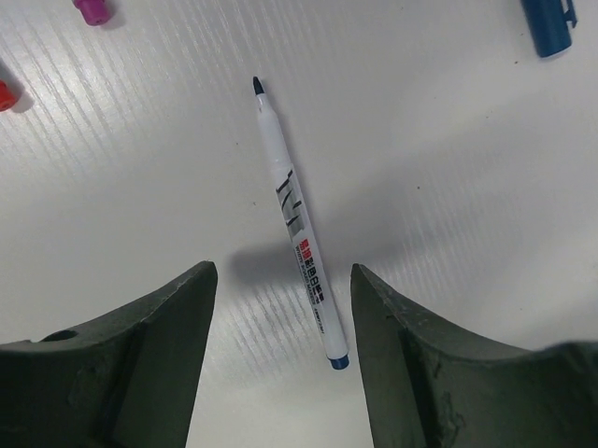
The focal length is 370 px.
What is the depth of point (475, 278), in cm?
17.4
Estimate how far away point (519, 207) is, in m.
0.165
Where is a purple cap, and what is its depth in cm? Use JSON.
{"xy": [96, 14], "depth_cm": 13.0}
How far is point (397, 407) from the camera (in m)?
0.075
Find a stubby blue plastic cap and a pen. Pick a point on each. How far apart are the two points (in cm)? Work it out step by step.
Stubby blue plastic cap: at (341, 363), depth: about 17.6 cm
Pen: at (290, 195), depth: about 15.6 cm
Gap across the image: about 8.3 cm
Depth gap = 17.6 - 15.6 = 2.0 cm
Distance = sqrt(gap across the image^2 + depth gap^2) = sqrt(8.3^2 + 2.0^2) = 8.5 cm
